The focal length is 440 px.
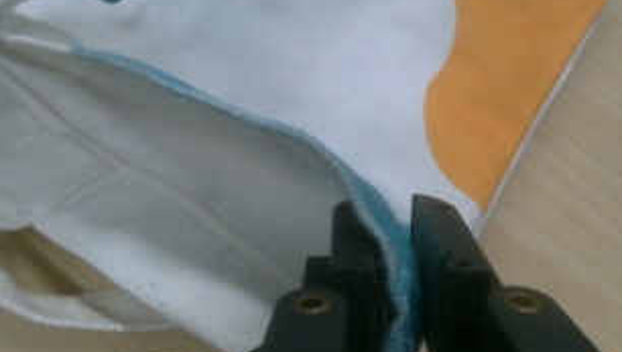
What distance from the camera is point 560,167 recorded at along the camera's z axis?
0.196 metres

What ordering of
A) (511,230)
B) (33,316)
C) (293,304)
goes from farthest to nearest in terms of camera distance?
(511,230) → (33,316) → (293,304)

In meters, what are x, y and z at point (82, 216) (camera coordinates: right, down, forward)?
(-0.061, 0.011, 0.124)

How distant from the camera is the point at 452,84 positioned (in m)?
0.192

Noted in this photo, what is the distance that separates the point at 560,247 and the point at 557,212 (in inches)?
0.67

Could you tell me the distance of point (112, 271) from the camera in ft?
0.371

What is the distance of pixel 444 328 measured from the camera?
0.237 ft

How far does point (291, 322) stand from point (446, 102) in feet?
0.484

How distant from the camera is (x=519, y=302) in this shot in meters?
0.067

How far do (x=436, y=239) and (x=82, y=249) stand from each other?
0.089m

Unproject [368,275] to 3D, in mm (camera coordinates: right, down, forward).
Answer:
(10, 17, 74)

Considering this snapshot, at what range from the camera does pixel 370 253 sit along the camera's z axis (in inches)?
3.16

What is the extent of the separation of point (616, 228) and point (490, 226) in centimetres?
6.4

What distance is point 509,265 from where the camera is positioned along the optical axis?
0.538ft

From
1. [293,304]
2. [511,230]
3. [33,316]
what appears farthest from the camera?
[511,230]

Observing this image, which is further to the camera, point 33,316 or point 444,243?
point 33,316

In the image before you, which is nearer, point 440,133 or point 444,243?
point 444,243

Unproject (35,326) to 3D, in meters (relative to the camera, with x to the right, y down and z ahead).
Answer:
(-0.065, 0.036, 0.107)

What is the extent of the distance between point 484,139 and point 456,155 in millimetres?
16

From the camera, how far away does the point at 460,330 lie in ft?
0.235

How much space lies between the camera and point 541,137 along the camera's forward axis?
20.3 cm

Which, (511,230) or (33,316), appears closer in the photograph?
(33,316)

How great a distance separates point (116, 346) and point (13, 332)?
2.8 centimetres
